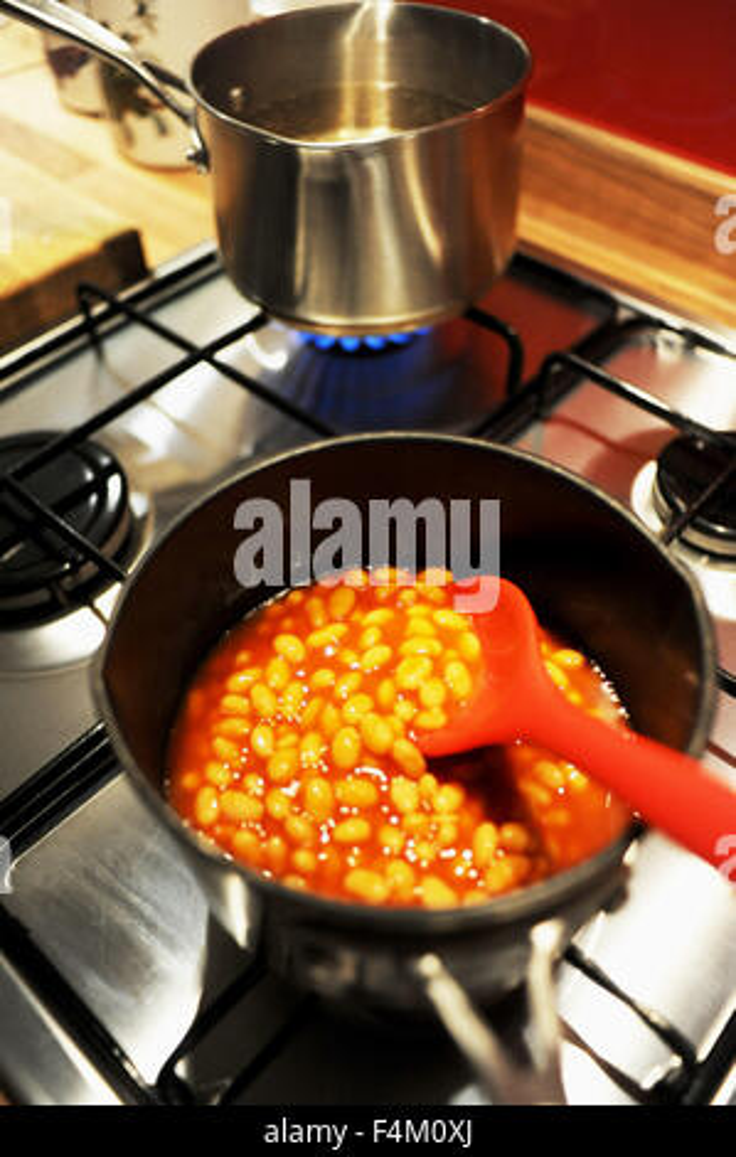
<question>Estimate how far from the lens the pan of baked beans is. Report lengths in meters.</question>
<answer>About 0.445 metres.</answer>
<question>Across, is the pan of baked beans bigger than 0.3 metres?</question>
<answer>No.</answer>
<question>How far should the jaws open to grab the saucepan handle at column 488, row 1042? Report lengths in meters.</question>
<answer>About 0.025 metres.</answer>
